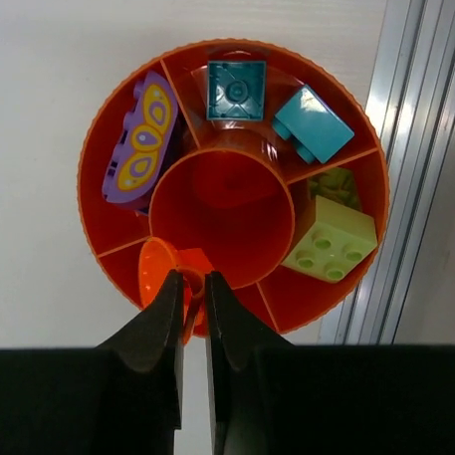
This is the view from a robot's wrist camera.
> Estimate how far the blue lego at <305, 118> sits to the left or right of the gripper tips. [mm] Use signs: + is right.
49
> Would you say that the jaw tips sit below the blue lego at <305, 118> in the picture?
yes
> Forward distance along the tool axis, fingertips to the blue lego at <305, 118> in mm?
66
